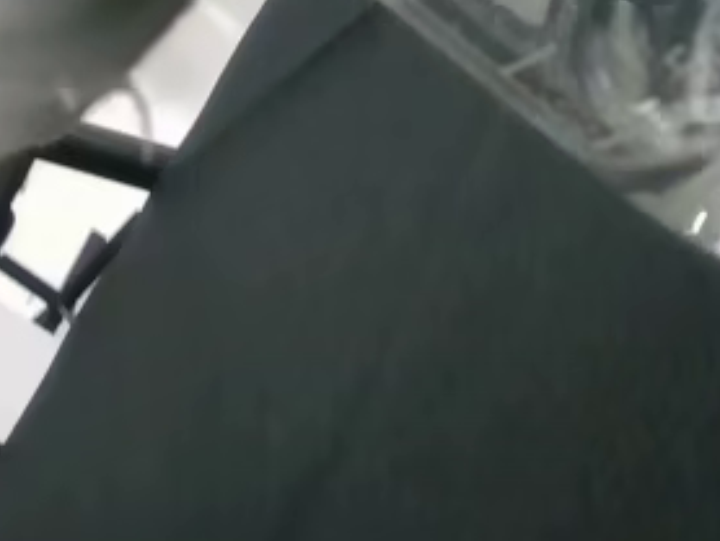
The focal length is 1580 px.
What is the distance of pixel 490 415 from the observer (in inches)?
9.72

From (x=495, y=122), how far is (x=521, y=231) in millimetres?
48

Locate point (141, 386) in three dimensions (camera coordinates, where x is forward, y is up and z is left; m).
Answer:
(0.415, -0.031, 0.058)

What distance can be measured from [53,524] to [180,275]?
0.087 meters

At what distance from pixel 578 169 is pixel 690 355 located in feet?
0.230

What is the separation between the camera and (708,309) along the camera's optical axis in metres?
0.216

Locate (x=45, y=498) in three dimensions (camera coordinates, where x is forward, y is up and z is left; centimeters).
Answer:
(42.1, -6.2, 8.5)

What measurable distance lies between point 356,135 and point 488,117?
0.245 feet

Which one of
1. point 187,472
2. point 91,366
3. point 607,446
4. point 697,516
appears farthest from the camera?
point 91,366

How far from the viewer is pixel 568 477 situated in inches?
8.58

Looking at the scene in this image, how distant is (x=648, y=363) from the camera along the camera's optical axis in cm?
22.0

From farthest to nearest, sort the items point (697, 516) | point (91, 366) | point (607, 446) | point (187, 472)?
1. point (91, 366)
2. point (187, 472)
3. point (607, 446)
4. point (697, 516)

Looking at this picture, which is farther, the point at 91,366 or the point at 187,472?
the point at 91,366

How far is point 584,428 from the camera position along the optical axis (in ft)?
0.732

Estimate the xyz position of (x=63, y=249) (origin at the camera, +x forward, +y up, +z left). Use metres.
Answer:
(3.187, 0.043, 0.603)

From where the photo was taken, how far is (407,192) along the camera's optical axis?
1.114 ft

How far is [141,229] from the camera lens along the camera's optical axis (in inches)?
21.09

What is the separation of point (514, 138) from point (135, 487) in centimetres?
12.5

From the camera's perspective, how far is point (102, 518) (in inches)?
14.62

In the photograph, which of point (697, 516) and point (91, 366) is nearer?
point (697, 516)

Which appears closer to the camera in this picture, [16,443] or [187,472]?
[187,472]

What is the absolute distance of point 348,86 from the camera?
43.0cm

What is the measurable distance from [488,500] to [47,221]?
3.035 meters
